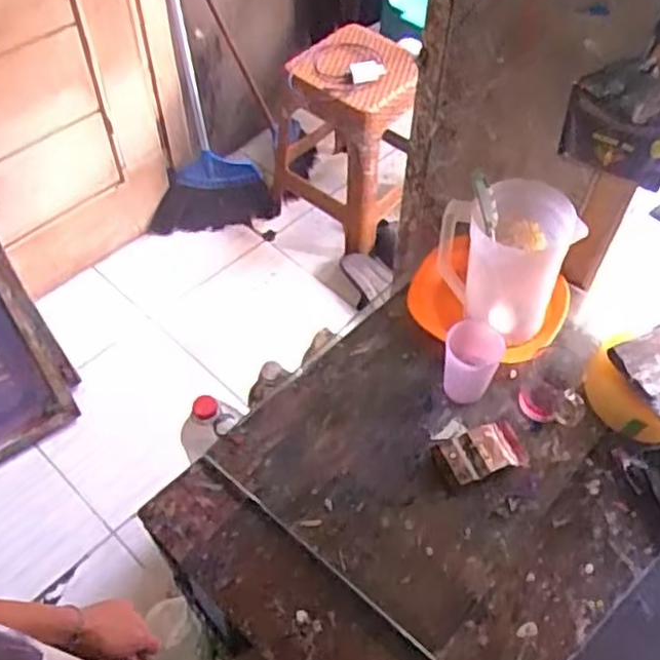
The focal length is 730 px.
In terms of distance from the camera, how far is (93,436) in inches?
72.86

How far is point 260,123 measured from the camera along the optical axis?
2.399 meters

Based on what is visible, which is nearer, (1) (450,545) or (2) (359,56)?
(1) (450,545)

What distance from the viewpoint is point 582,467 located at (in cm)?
97.0

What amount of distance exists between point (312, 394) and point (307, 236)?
4.231 ft

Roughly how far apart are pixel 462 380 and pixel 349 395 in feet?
0.540

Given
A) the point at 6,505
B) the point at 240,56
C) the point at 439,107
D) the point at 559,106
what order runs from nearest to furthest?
the point at 559,106
the point at 439,107
the point at 6,505
the point at 240,56

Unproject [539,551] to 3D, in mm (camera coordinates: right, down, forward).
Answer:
(262, 277, 909)

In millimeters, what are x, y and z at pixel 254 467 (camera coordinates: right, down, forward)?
(-102, 185, 984)

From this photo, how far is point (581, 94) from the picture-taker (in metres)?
0.880

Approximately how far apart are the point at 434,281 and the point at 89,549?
1.072 meters

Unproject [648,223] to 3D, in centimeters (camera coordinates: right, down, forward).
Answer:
(105.1, -35.3, 236.6)

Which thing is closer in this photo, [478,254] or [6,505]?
[478,254]

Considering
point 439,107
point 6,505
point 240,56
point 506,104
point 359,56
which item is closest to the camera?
point 506,104

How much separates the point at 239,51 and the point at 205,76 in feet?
1.002

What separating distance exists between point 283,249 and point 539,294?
133.5 centimetres

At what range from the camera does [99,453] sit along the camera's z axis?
182.7 centimetres

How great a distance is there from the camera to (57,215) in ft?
6.684

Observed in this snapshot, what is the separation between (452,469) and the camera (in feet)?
3.106

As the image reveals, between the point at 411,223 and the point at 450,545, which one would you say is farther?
the point at 411,223

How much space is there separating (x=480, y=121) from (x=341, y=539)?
0.656m

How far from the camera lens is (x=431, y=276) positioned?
111.9 cm

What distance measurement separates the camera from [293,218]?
229.9cm
